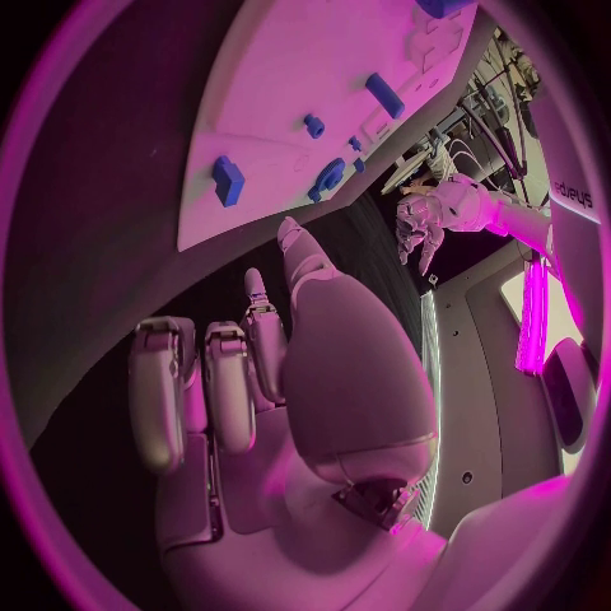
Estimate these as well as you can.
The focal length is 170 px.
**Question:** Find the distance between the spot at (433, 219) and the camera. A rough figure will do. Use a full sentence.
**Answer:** The z-distance from the camera to the spot at (433, 219) is 29 centimetres.

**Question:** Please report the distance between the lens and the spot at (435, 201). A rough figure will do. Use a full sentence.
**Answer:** Measured from the camera, the spot at (435, 201) is 28 centimetres away.

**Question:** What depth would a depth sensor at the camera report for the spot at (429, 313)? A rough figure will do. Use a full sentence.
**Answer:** From the viewpoint of this photo, the spot at (429, 313) is 226 centimetres away.

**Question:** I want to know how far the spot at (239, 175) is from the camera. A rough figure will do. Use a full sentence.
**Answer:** The distance from the camera to the spot at (239, 175) is 11 centimetres.

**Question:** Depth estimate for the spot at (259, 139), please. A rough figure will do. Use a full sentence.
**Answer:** Seen from the camera, the spot at (259, 139) lies at a depth of 11 centimetres.

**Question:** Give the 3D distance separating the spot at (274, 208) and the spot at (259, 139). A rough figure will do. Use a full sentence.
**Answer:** The real-world distance between the spot at (274, 208) and the spot at (259, 139) is approximately 14 centimetres.

